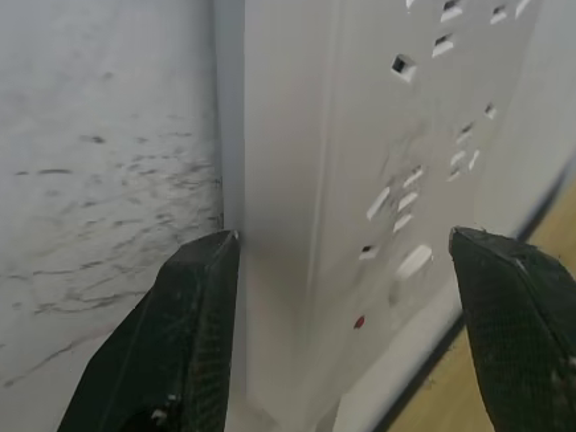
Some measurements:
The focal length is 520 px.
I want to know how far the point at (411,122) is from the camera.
0.104 metres

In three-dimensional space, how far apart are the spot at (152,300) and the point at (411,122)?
0.061 metres

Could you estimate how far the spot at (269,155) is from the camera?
0.087 metres

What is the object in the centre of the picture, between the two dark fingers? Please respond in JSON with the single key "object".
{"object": "power strip"}

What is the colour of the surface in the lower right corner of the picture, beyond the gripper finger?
The surface is yellowish-brown.

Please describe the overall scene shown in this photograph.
The photograph is a close view between two dark gripper fingers, which enter from the lower left and lower right. Between them is a white object with a number of slots and holes in its face, resembling a power strip. A pale, scuffed surface lies to the left, and a yellowish-brown surface is visible at the lower right.

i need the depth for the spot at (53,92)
0.074 metres

